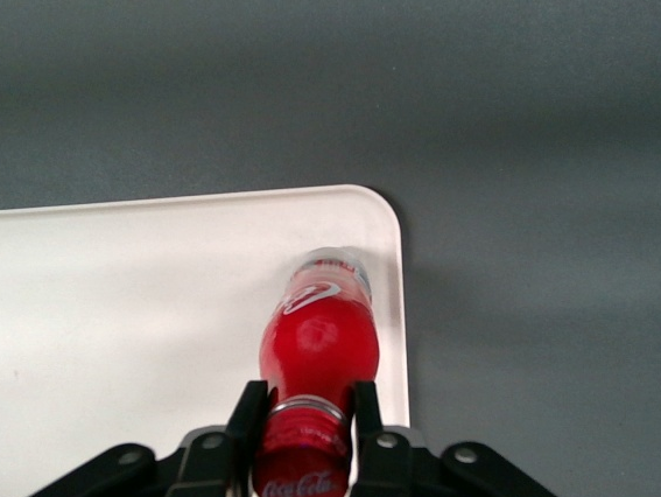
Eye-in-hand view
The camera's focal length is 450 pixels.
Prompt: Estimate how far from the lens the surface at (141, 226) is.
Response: 327 mm.

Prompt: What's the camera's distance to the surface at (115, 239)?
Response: 330 mm.

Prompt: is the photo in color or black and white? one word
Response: Color

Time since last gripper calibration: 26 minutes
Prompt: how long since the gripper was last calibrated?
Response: It was last calibrated 26 minutes ago.

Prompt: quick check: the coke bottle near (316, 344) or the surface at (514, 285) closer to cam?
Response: The coke bottle near (316, 344).

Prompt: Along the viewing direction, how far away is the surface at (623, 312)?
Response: 302 mm.

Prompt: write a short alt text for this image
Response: A black gripper holds a red Coca-Cola bottle over a white tray on a dark grey surface.

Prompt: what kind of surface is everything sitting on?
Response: It's a plain dark grey surface.

